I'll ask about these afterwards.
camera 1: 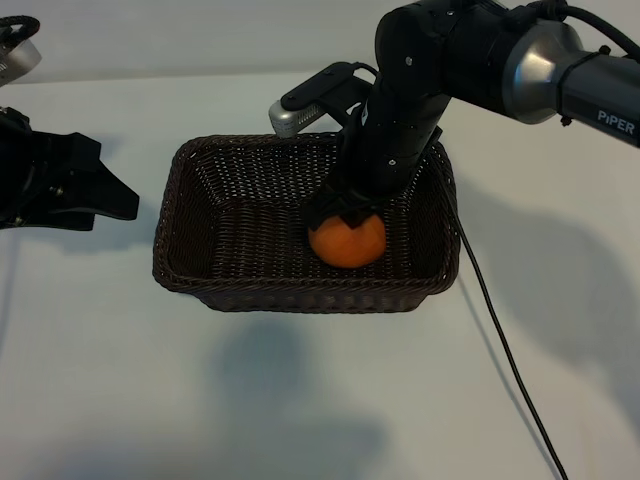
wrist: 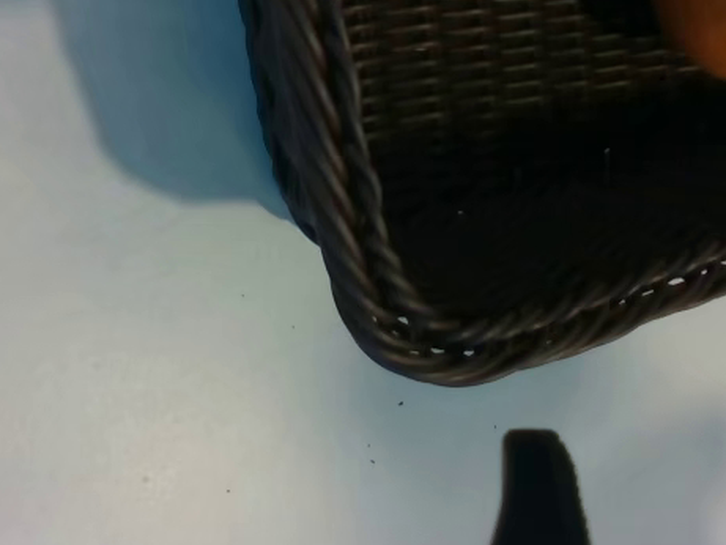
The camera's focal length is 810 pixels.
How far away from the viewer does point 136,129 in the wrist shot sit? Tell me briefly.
0.239 metres.

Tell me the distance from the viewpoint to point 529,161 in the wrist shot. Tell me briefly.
Depth: 0.284 metres.

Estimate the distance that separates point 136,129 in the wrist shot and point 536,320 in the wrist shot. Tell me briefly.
My estimate is 0.127 metres.

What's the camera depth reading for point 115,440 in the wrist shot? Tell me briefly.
Its depth is about 0.254 metres.

